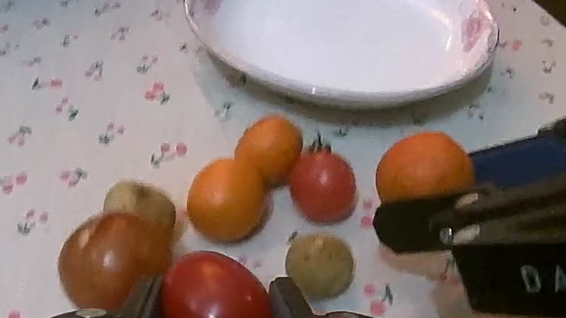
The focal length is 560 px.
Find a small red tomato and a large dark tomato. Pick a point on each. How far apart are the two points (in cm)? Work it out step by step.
Small red tomato: pixel (323, 184), depth ≈ 22.1 cm
Large dark tomato: pixel (109, 259), depth ≈ 18.0 cm
Difference across the image ≈ 8.1 cm
Depth difference = 22.1 − 18.0 = 4.1 cm
Straight-line distance = √(difference across the image² + depth difference²) = √(8.1² + 4.1²) = 9.1 cm
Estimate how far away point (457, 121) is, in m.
0.271
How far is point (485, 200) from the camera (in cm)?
13.7
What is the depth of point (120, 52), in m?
0.326
